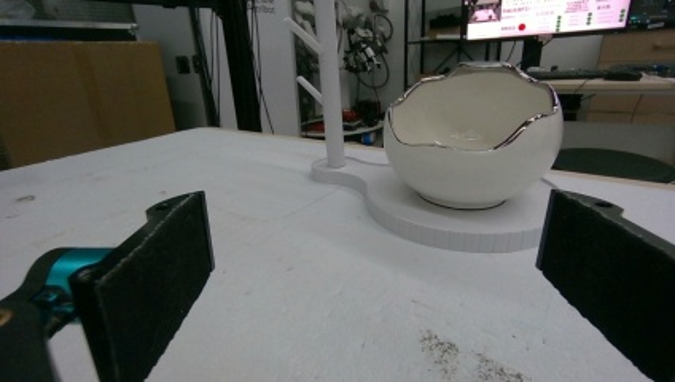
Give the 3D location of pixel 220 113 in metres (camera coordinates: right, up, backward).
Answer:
(-0.641, 0.423, -1.901)

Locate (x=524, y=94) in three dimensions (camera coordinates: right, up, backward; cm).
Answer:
(15.1, 7.7, -27.7)

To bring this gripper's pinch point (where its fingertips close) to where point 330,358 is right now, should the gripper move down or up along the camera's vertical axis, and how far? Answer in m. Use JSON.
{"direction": "down", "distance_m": 0.073}

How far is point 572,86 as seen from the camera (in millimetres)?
1227

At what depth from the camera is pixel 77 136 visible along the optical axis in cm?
165.1

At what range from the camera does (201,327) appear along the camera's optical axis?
0.185 m

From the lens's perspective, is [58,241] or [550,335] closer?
[550,335]

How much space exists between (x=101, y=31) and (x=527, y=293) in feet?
8.300

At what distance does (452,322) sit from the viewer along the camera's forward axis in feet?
0.593

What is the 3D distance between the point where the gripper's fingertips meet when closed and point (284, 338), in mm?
100

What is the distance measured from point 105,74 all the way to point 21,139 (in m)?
0.474

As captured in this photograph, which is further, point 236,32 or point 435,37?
point 435,37

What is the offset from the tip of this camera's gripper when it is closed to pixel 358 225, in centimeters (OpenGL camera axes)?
(0.9, -2.2, -17.2)

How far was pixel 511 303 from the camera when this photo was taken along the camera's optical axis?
0.191m

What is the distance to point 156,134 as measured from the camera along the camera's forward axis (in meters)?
1.966

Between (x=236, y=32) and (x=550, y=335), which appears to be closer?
(x=550, y=335)

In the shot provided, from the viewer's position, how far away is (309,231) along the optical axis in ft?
0.918

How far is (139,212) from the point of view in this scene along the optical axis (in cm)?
33.0

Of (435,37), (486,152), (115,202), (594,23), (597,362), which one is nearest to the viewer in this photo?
(597,362)

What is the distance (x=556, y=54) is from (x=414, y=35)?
1.397m

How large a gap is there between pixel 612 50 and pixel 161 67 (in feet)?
7.309

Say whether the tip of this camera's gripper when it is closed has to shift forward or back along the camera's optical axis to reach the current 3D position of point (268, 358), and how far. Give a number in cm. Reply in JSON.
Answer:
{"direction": "forward", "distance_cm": 5.2}

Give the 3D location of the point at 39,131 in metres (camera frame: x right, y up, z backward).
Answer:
(-1.339, 0.266, -1.542)

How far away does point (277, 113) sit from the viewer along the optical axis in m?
2.628

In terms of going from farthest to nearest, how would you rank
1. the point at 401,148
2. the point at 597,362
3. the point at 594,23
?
the point at 594,23
the point at 401,148
the point at 597,362

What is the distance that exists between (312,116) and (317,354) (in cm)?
306.2

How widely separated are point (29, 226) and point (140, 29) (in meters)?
2.262
